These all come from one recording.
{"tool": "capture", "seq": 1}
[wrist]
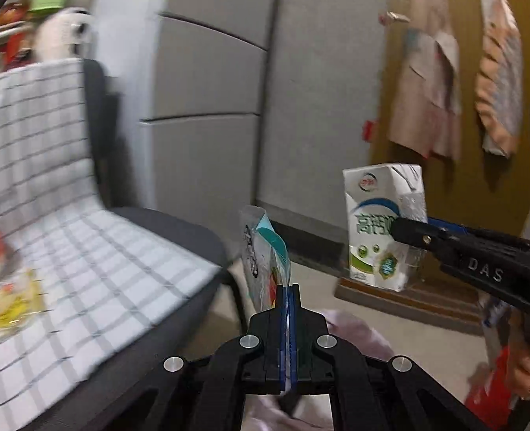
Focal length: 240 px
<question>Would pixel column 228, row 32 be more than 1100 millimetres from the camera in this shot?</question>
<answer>no</answer>
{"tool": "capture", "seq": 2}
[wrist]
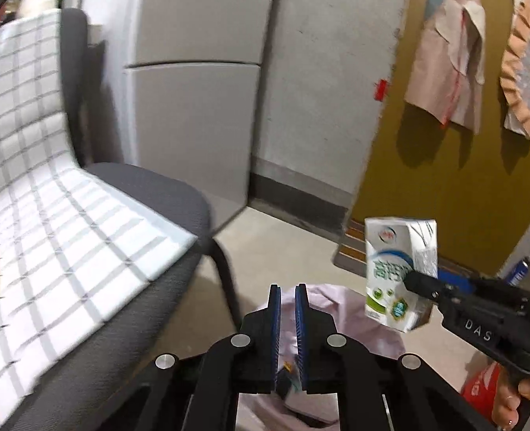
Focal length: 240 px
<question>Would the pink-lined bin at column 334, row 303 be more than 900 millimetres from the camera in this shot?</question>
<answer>no</answer>
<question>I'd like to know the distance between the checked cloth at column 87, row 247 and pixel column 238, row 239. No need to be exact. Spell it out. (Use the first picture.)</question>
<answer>seven hundred twenty-six millimetres</answer>
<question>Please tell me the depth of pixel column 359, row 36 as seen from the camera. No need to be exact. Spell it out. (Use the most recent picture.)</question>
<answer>five hundred ninety-one millimetres</answer>
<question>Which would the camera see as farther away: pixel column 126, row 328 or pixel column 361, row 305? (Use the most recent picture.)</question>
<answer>pixel column 361, row 305</answer>
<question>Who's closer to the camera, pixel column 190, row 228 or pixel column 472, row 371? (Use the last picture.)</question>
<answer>pixel column 190, row 228</answer>
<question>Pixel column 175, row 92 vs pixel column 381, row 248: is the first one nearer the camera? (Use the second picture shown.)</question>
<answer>no</answer>
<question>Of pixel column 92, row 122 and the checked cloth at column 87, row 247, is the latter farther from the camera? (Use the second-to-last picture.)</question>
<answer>no</answer>
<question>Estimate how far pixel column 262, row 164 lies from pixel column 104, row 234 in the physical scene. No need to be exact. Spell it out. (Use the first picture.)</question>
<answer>seven hundred ninety-one millimetres</answer>
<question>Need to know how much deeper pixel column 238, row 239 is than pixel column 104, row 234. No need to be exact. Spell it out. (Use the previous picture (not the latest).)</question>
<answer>six hundred seventy-two millimetres</answer>
